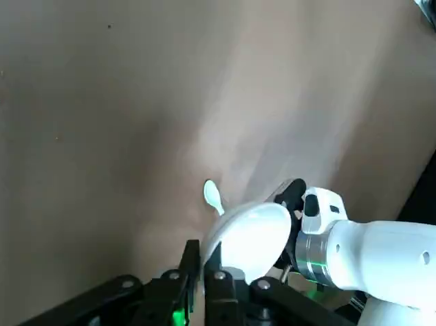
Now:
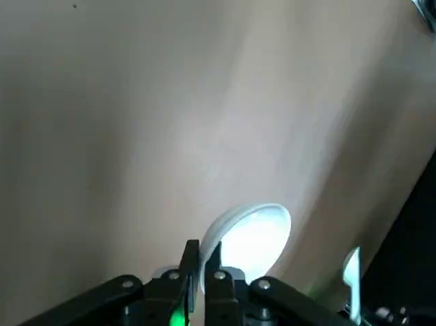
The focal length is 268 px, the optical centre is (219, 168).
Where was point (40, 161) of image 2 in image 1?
[76, 170]
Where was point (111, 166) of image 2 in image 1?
[138, 173]
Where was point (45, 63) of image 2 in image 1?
[83, 80]
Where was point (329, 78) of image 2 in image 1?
[338, 81]
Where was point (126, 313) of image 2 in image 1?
on the gripper
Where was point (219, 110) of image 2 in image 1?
[237, 116]
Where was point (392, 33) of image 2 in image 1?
[397, 35]
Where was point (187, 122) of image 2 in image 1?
[207, 129]
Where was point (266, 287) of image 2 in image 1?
on the gripper
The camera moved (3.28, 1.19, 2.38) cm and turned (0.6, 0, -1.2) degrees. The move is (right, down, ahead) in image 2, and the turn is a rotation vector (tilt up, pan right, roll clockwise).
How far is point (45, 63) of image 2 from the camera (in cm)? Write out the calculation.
Match in image 1: (83, 80)
Lens distortion: small
With the camera's turn undone = (83, 80) rotated by (-0.6, 0, 1.2) degrees = (85, 80)
Disparity in x = 85 - 45 = 40 px
Pixels from centre = 85 - 219 = -134 px
Depth = (focal length × move right - pixels from centre × move ahead) / disparity = (268 × 3.28 - (-134) × 2.38) / 40 = (879.04 - (-318.92)) / 40 = 1197.96 / 40 = 29.9 cm
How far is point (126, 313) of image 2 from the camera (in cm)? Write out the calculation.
Match in image 1: it moves with the camera, so can't triangulate
Depth by eye ≈ 9.0 cm
